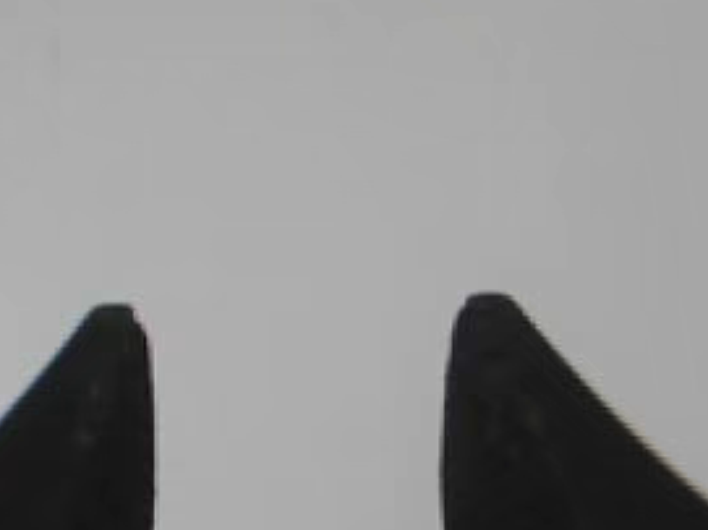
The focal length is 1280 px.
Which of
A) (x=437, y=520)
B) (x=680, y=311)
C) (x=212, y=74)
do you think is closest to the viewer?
(x=437, y=520)

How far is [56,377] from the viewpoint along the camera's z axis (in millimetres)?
102

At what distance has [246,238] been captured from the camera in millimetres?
400

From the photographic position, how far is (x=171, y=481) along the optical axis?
0.356m

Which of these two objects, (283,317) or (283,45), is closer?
(283,317)

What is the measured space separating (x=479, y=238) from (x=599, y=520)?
1.048 feet

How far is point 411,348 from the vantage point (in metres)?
0.380

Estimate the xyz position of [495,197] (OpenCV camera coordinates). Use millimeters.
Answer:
(45, -22, 411)

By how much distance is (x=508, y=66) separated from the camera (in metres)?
0.443

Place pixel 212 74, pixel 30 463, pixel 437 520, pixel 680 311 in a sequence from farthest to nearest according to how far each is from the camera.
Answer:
1. pixel 212 74
2. pixel 680 311
3. pixel 437 520
4. pixel 30 463

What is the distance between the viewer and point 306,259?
1.299 feet

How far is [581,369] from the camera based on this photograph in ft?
1.243

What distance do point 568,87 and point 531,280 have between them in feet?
0.266

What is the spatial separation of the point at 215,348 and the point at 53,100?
113 mm

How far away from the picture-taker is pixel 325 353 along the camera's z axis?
14.91 inches

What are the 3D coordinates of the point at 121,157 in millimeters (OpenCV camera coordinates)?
(-76, -35, 416)

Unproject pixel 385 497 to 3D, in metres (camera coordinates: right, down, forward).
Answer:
(0.008, 0.062, 0.356)

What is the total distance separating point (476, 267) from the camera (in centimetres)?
39.7

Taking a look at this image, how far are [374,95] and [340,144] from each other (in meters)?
0.025

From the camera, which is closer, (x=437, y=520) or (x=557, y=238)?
(x=437, y=520)

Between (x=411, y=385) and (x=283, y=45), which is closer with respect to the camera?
(x=411, y=385)

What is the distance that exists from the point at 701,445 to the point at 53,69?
242 mm

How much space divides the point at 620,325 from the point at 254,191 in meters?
0.120
